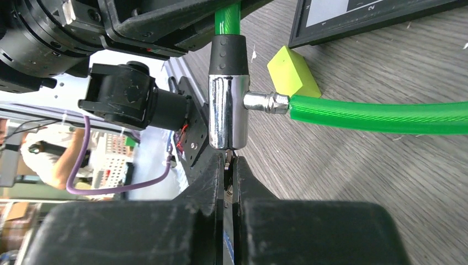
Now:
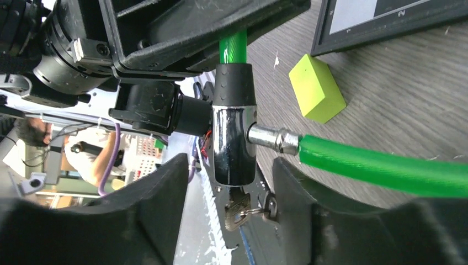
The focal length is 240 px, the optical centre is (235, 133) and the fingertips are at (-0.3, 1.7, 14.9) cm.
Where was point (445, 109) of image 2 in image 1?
[408, 94]
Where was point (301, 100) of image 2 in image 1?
[280, 89]
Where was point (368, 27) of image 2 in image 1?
[342, 20]
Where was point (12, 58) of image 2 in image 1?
out of view
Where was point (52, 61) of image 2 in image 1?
[19, 35]
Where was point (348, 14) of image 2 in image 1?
[323, 9]
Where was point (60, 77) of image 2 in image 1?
[27, 55]
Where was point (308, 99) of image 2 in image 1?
[287, 88]
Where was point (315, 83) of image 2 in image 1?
[293, 72]
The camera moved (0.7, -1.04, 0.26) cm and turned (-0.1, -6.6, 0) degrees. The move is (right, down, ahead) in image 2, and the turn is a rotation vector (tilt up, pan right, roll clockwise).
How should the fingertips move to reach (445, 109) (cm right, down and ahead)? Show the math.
Match in image 1: (408, 94)
Lens distortion: small
Corrected for the turn = (408, 94) rotated by (0.1, 6.6, 0) degrees = (454, 90)
Disparity in y = 90 − 109 = -19 px
Pixels from centre = 90 − 133 = -43 px
Depth = (focal length × move down − pixels from centre × move ahead) / disparity = (240 × (-1.04) − (-43) × 0.26) / (-19) = (-249.6 − (-11.18)) / (-19) = -238.42 / (-19) = 12.5 cm
Right of the camera ≈ 11.1 cm
Down from the camera ≈ -1.3 cm
From the fingertips = (right, down, depth) − fingertips = (11.1, -1.3, 12.5) − (-0.3, 1.7, 14.9) = (11.4, -3.0, -2.4) cm
Between the fingers? no
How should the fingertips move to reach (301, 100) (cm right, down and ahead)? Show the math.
Match in image 1: (280, 89)
Lens distortion: small
Corrected for the turn = (280, 89) rotated by (0.1, 6.6, 0) degrees = (309, 87)
Disparity in y = 87 − 100 = -13 px
Pixels from centre = 87 − 133 = -46 px
Depth = (focal length × move down − pixels from centre × move ahead) / disparity = (240 × (-1.04) − (-46) × 0.26) / (-13) = (-249.6 − (-11.96)) / (-13) = -237.64 / (-13) = 18.3 cm
Right of the camera = (x − centre x) × depth / focal length = (301 − 235) × 18.3 / 240 = 5.0 cm
Down from the camera = (y − centre y) × depth / focal length = (100 − 133) × 18.3 / 240 = -2.5 cm
From the fingertips = (right, down, depth) − fingertips = (5.0, -2.5, 18.3) − (-0.3, 1.7, 14.9) = (5.3, -4.2, 3.4) cm
Between the fingers? no
